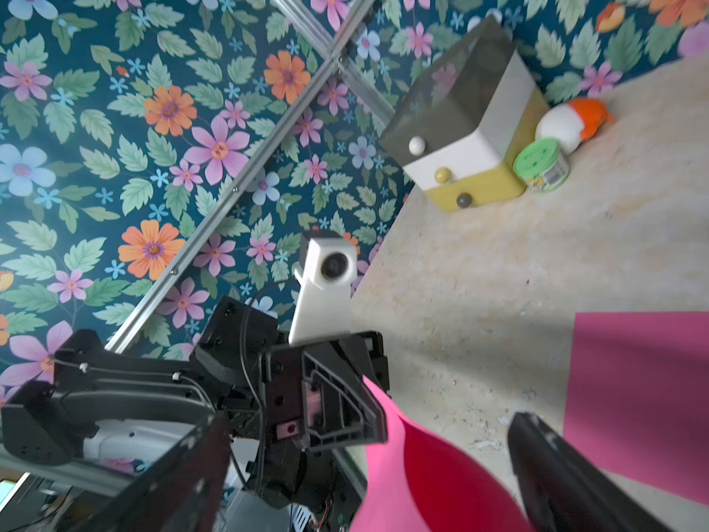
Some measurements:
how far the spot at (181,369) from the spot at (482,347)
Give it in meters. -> 0.371 m
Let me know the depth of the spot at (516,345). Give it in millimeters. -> 377 mm
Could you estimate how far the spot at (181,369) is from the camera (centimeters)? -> 31.5 cm
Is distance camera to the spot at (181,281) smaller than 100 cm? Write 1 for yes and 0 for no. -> 1
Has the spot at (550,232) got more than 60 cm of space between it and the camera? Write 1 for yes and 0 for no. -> 0
